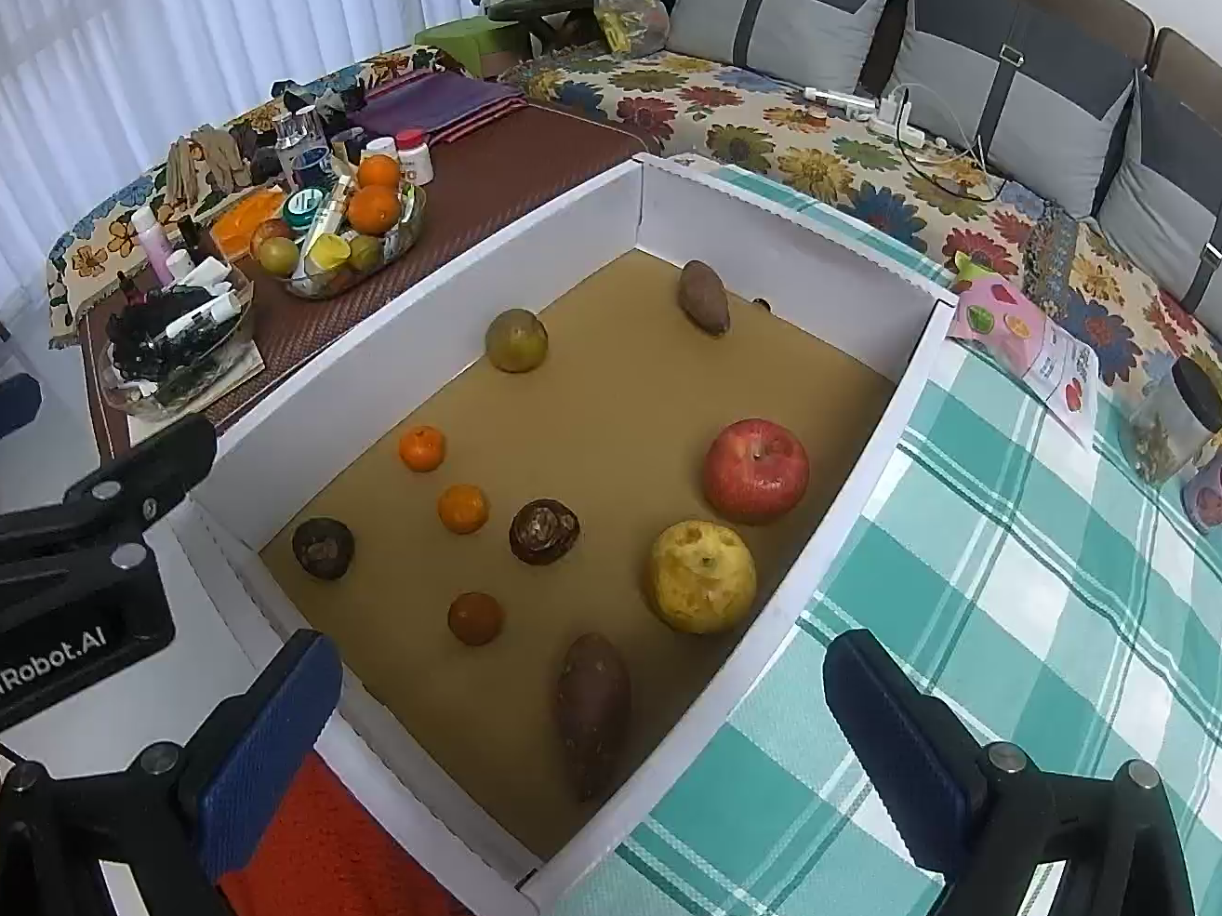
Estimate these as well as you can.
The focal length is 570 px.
Question: Who's farther from the camera here, the yellow pear at (701, 579) or the white box at (419, 311)?
Answer: the white box

Question: i wonder if the red apple at (756, 471) is wider than 9.9 centimetres
Answer: no

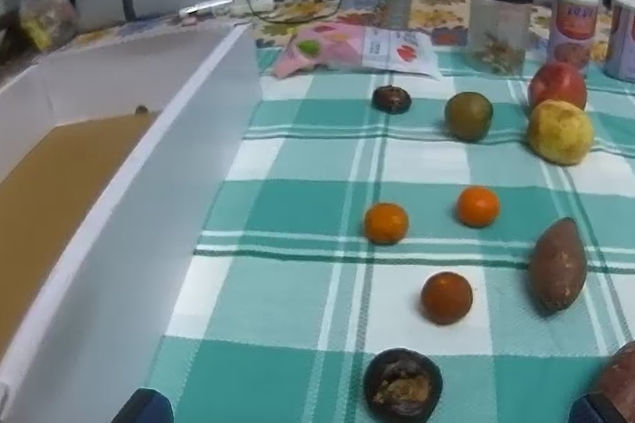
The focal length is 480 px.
Question: Who's farther from the camera here, the red apple at (559, 85) or the dark rotten fruit at (403, 387)?
Answer: the red apple

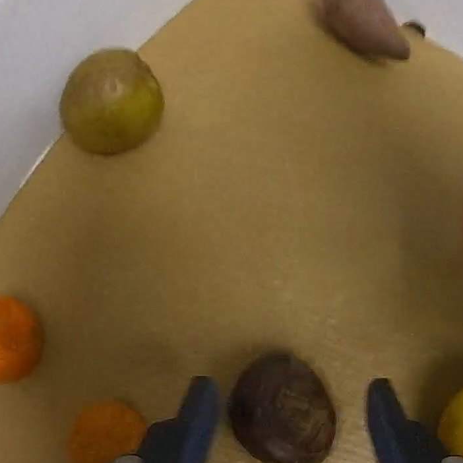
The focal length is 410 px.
Question: Who's farther from the camera here, the dark brown round fruit at (282, 419) or the brown pointed fruit at (360, 17)?
Answer: the brown pointed fruit

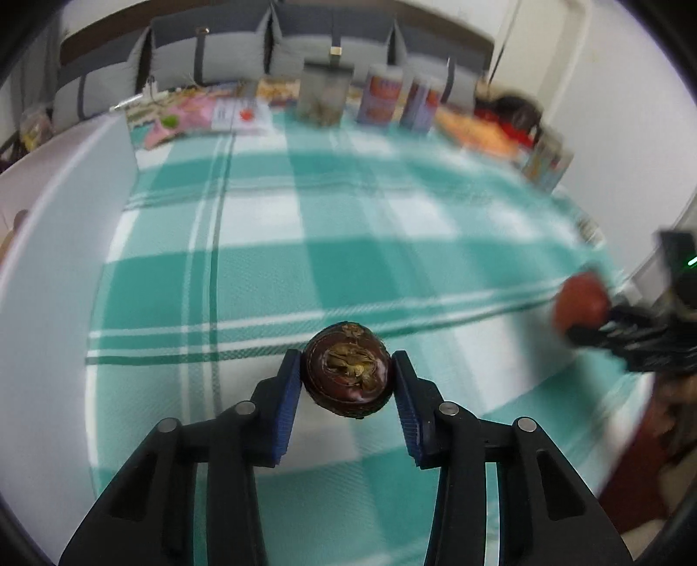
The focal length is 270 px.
Question: Who's farther from the camera here, the dark brown mangosteen at (347, 375) or the teal-and-white checked cloth at (348, 243)?
Answer: the teal-and-white checked cloth

